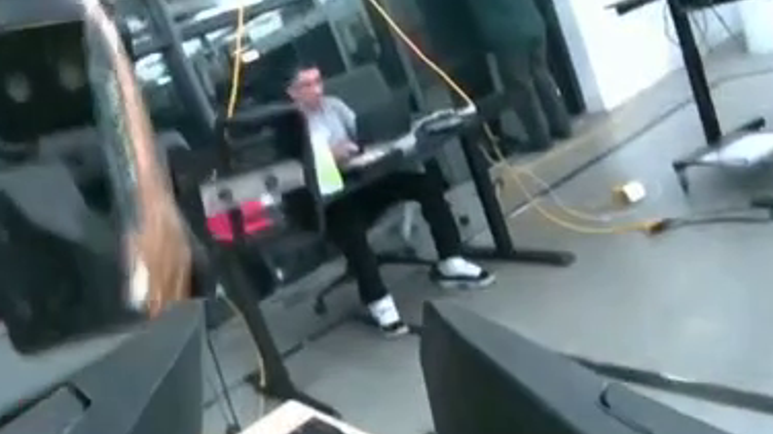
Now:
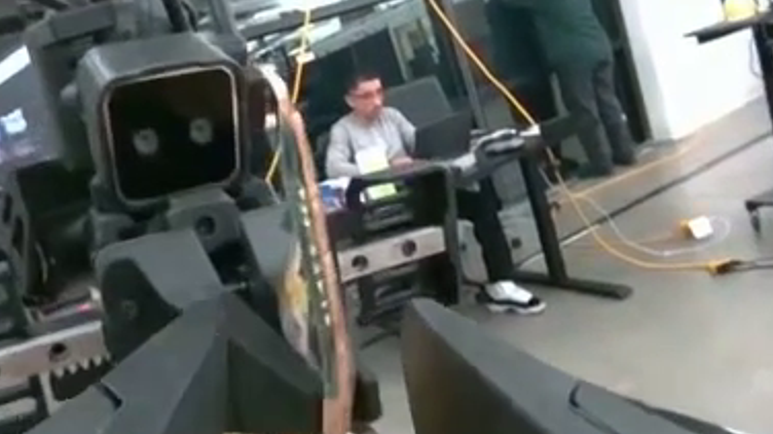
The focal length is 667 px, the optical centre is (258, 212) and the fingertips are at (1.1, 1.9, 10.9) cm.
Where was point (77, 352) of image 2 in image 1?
out of view
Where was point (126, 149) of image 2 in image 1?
[1, 97]
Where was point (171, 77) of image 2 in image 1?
[38, 27]
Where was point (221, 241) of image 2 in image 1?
[90, 175]
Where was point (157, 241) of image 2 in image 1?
[27, 173]
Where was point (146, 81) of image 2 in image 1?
[13, 31]
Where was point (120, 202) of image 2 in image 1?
out of view
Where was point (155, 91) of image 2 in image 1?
[24, 42]
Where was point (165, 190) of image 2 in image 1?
[39, 133]
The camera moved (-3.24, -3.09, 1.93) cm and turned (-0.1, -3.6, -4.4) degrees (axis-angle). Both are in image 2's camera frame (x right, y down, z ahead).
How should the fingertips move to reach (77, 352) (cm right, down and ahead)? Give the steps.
In image 1: out of view, so can't triangulate
Depth: about 19.8 cm
Right of the camera = (x - centre x) * depth / focal length = (77 - 258) * 19.8 / 667 = -5.4 cm
Down from the camera = (y - centre y) * depth / focal length = (352 - 212) * 19.8 / 667 = 4.2 cm
From the fingertips = (right, down, depth) - fingertips = (-5.4, 4.2, 19.8) - (1.1, 1.9, 10.9) = (-6.5, 2.3, 8.9) cm
Between the fingers? no
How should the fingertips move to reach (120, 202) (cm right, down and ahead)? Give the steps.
In image 1: out of view, so can't triangulate
Depth: about 22.3 cm
Right of the camera = (x - centre x) * depth / focal length = (120 - 258) * 22.3 / 667 = -4.6 cm
Down from the camera = (y - centre y) * depth / focal length = (202 - 212) * 22.3 / 667 = -0.3 cm
From the fingertips = (right, down, depth) - fingertips = (-4.6, -0.3, 22.3) - (1.1, 1.9, 10.9) = (-5.7, -2.2, 11.4) cm
Between the fingers? no
